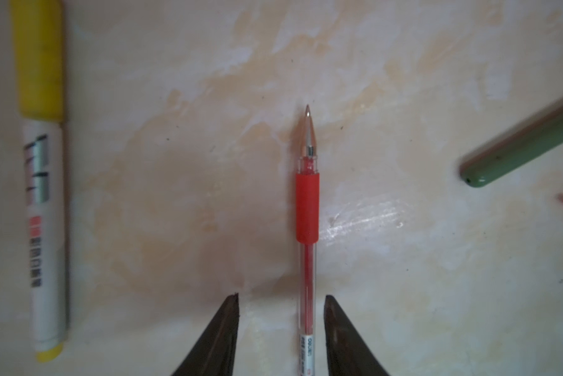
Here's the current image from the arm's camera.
Moving the yellow cap at pixel (40, 59) the least distance sideways to touch a side border, which border, left or right, would it touch? Left
If the red pen at pixel (306, 202) were pulled directly toward the yellow cap at pixel (40, 59), would it move to the right or left in the image? Left
If objects were handed over in order from the top of the image to the bottom, which of the yellow cap at pixel (40, 59) or the red pen at pixel (306, 202) would be handed over last? The red pen
